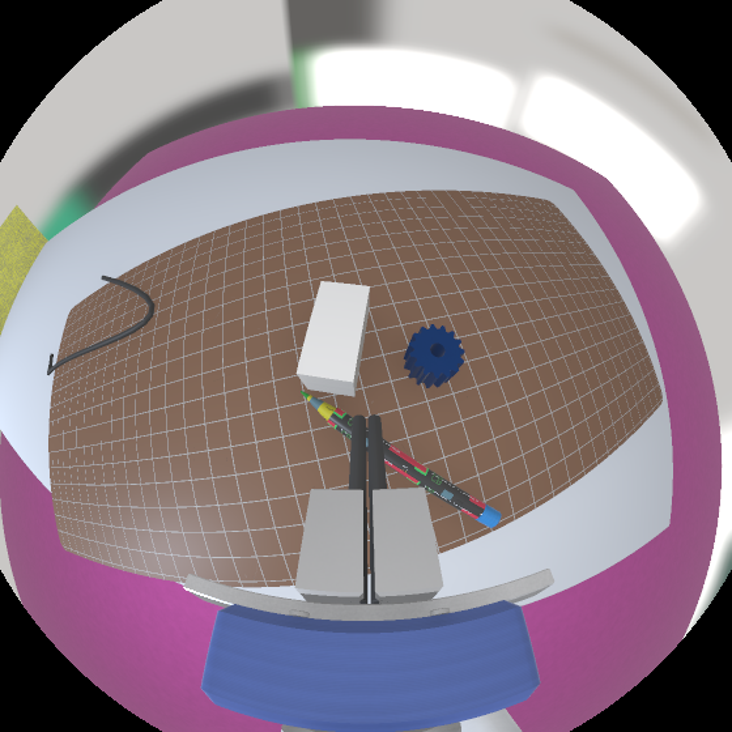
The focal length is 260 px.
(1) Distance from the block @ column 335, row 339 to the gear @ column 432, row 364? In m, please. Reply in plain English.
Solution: As the crow flies, the gear @ column 432, row 364 to the block @ column 335, row 339 is 0.053m.
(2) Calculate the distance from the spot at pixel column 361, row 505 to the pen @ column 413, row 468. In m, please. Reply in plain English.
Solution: The distance of the spot at pixel column 361, row 505 from the pen @ column 413, row 468 is about 0.065m.
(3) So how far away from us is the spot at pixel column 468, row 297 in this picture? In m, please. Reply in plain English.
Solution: The estimated depth of the spot at pixel column 468, row 297 from the camera is 0.178m.
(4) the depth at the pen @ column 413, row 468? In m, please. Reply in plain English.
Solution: The scene depth at the pen @ column 413, row 468 is 0.127m.
